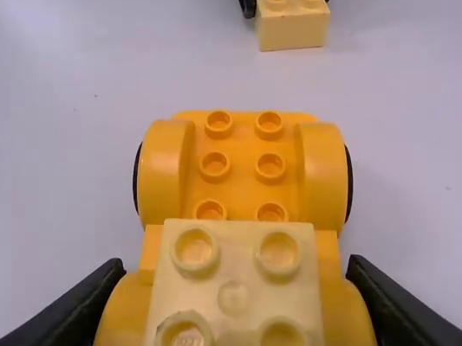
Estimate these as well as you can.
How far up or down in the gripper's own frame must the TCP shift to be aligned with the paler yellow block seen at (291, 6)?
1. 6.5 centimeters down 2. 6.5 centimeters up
2. 6.5 centimeters up
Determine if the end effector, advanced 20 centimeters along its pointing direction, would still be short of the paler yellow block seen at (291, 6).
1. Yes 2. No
2. No
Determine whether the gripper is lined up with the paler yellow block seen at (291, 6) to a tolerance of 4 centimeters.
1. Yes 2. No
2. No
